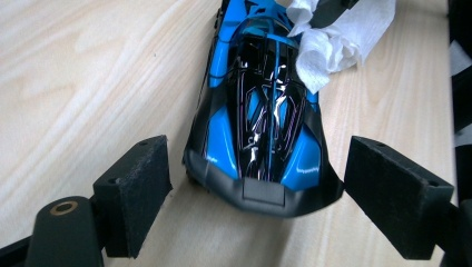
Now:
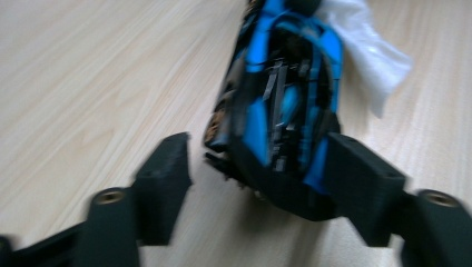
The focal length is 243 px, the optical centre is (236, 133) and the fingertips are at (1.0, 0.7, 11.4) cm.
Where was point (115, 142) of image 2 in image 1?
[78, 103]
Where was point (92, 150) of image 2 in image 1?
[41, 109]
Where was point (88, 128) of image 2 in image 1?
[31, 75]
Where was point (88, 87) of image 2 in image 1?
[25, 13]
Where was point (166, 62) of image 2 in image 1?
[148, 10]
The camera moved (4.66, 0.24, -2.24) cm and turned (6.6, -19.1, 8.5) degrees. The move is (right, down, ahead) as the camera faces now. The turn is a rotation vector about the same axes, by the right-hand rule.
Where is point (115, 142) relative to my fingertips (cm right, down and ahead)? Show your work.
In image 1: (78, 103)
Lens distortion: small
Corrected for the turn = (78, 103) rotated by (-6.6, 19.1, -8.5) degrees = (175, 148)
Parallax in x = 175 - 115 = 60 px
Pixels from centre = 175 - 236 = -61 px
Depth = (focal length * move right - pixels from centre * move ahead) / parallax = (243 * 4.66 - (-61) * (-2.24)) / 60 = (1132.38 - 136.64) / 60 = 995.74 / 60 = 16.6 cm
Right of the camera = (x - centre x) * depth / focal length = (115 - 236) * 16.6 / 243 = -8.3 cm
Down from the camera = (y - centre y) * depth / focal length = (142 - 133) * 16.6 / 243 = 0.6 cm
Offset = (right, down, depth) - fingertips = (-8.3, 0.6, 16.6) - (1.0, 0.7, 11.4) = (-9.3, -0.1, 5.2) cm
Between the fingers? no
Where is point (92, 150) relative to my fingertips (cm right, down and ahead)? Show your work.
In image 1: (41, 109)
Lens distortion: small
Corrected for the turn = (41, 109) rotated by (-6.6, 19.1, -8.5) degrees = (150, 158)
Parallax in x = 150 - 92 = 58 px
Pixels from centre = 150 - 236 = -86 px
Depth = (focal length * move right - pixels from centre * move ahead) / parallax = (243 * 4.66 - (-86) * (-2.24)) / 58 = (1132.38 - 192.64) / 58 = 939.74 / 58 = 16.2 cm
Right of the camera = (x - centre x) * depth / focal length = (92 - 236) * 16.2 / 243 = -9.6 cm
Down from the camera = (y - centre y) * depth / focal length = (150 - 133) * 16.2 / 243 = 1.1 cm
Offset = (right, down, depth) - fingertips = (-9.6, 1.1, 16.2) - (1.0, 0.7, 11.4) = (-10.6, 0.4, 4.8) cm
Between the fingers? no
